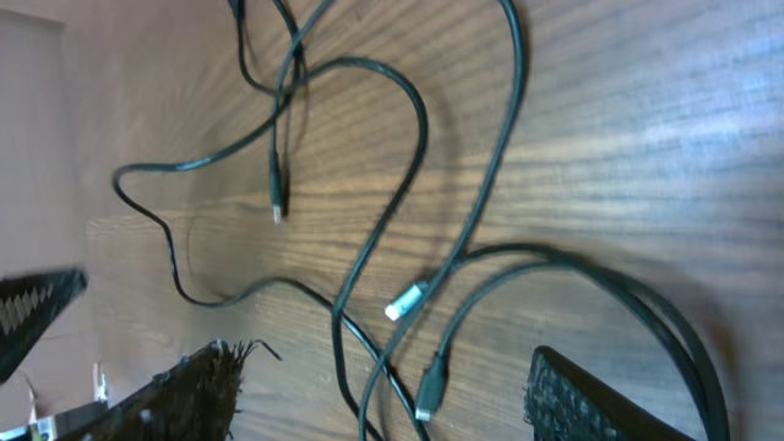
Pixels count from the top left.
What is the Euclidean distance from the gripper fingertips to the plug at pixel (x=434, y=379)?
12 centimeters
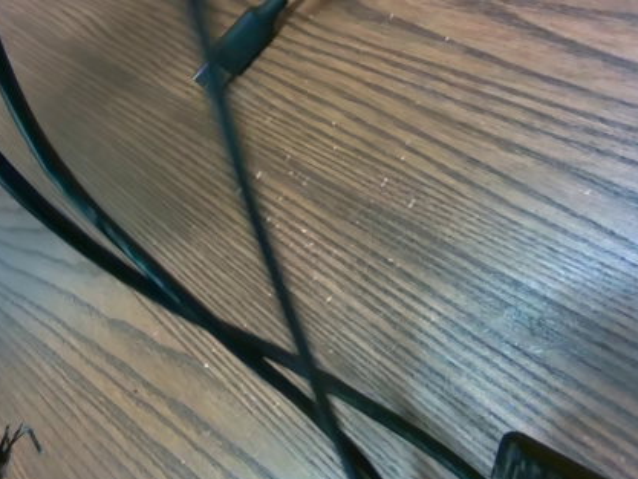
What is the Euclidean distance from the gripper fingertips to the plug at pixel (x=236, y=48)?
18 centimeters
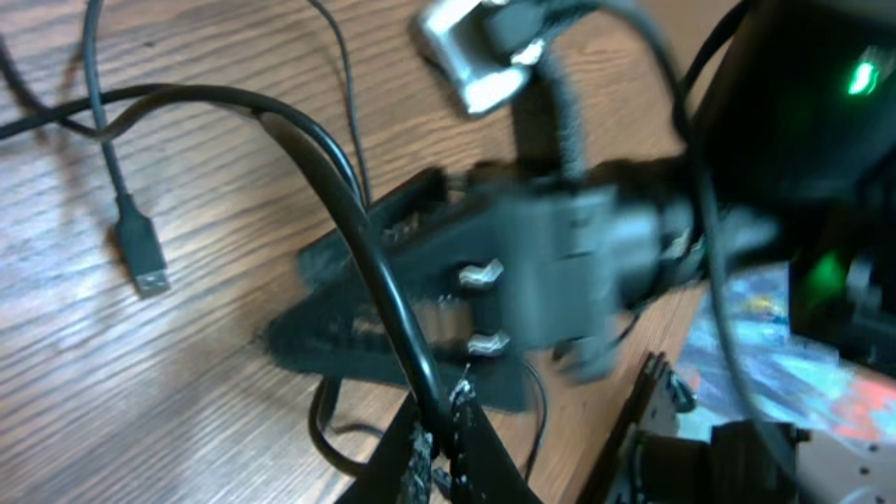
What is the Euclidean distance from the gripper fingertips to the plug at pixel (x=135, y=230)?
19 centimeters
